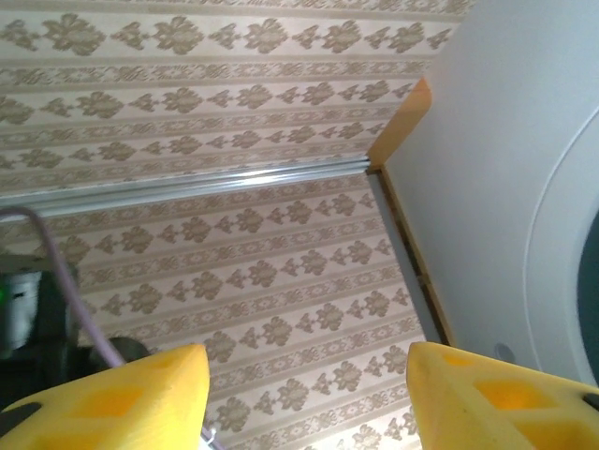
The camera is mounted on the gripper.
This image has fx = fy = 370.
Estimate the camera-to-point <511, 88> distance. 1.42 meters.
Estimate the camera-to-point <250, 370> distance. 0.80 meters.
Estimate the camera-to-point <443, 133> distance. 1.90 meters.
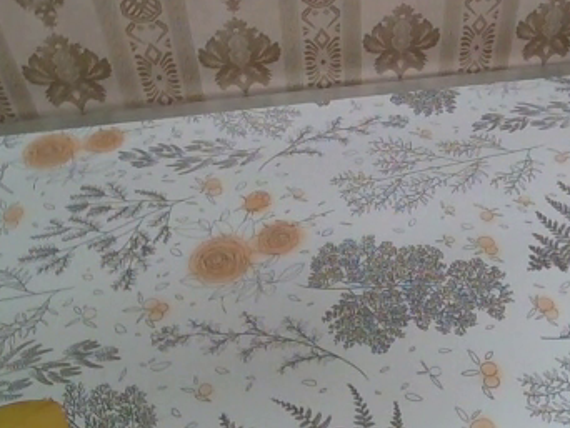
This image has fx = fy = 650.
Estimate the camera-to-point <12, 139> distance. 0.55 meters.
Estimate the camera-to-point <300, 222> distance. 0.46 meters.
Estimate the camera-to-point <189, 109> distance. 0.57 meters.
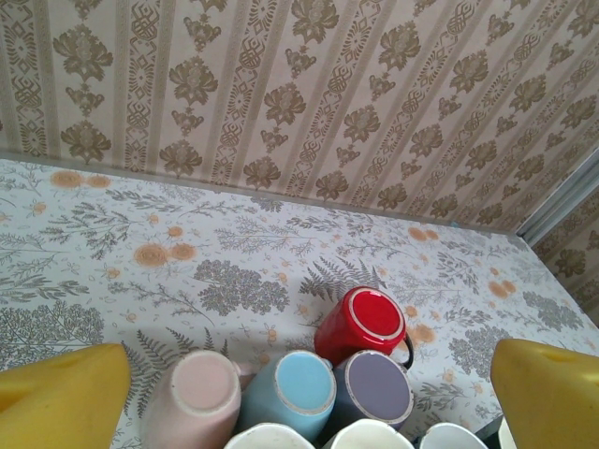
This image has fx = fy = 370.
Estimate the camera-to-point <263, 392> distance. 0.31 meters.
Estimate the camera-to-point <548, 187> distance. 0.84 meters.
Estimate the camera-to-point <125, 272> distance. 0.45 meters.
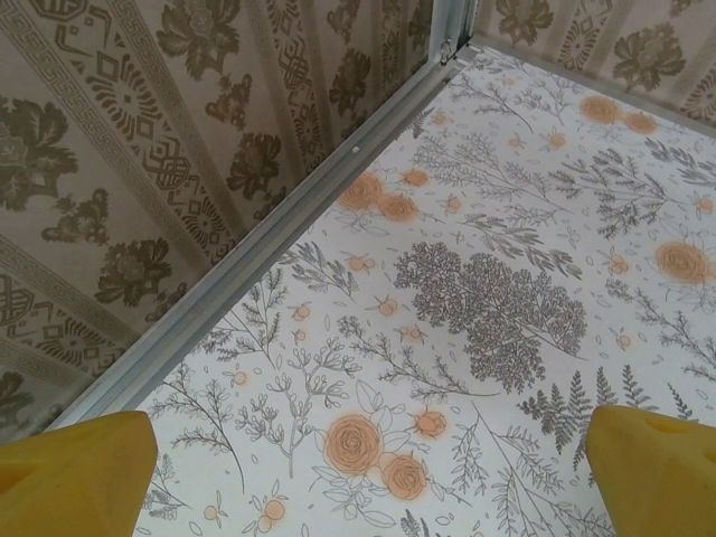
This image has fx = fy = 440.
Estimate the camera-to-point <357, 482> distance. 0.29 meters.
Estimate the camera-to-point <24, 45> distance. 0.22 meters.
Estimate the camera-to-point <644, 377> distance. 0.32 meters.
